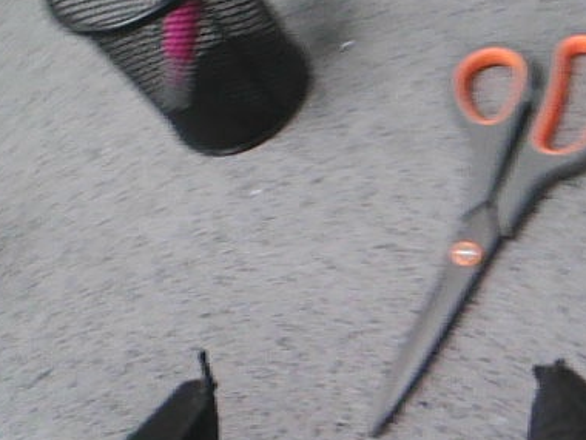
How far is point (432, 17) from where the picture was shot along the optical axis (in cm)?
38.5

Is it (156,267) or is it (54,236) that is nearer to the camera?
(156,267)

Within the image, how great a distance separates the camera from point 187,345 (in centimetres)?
34.3

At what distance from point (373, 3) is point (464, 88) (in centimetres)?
9.2

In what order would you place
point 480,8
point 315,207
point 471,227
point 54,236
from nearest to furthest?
point 471,227, point 315,207, point 480,8, point 54,236

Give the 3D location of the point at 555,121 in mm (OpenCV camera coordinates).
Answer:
(114, -43, 319)

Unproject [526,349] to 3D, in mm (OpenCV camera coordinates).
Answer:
(88, 49, 278)

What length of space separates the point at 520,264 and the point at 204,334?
0.466 feet

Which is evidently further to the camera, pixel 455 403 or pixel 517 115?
pixel 517 115

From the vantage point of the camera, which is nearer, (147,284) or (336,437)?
(336,437)

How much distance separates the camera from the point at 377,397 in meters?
0.288

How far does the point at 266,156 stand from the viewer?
15.01 inches

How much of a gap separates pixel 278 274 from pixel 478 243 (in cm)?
9.3

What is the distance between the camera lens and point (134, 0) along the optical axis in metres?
0.371

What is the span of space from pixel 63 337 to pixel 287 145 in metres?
0.140

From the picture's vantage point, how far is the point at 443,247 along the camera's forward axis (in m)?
0.314

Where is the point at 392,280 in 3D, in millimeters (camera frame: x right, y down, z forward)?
(42, 25, 316)

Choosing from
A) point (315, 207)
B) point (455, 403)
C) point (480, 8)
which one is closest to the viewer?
point (455, 403)

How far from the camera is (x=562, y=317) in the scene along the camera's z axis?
0.278 meters

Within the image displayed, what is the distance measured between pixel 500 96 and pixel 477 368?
12.9 cm

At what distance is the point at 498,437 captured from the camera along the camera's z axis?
266 mm

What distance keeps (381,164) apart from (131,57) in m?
0.119

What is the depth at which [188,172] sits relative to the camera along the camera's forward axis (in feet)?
1.303
